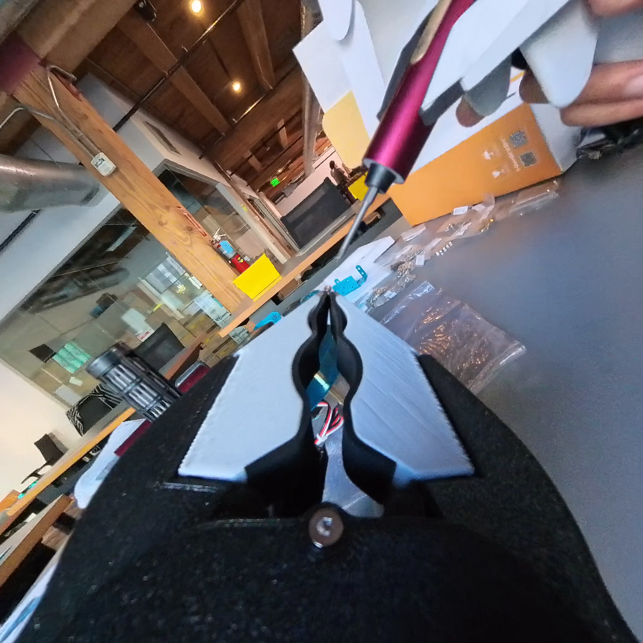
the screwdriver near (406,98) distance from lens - 0.4 ft
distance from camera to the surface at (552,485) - 0.2 ft
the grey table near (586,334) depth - 0.5 ft
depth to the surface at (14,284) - 13.5 ft
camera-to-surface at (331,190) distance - 6.9 ft
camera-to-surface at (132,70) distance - 12.7 ft
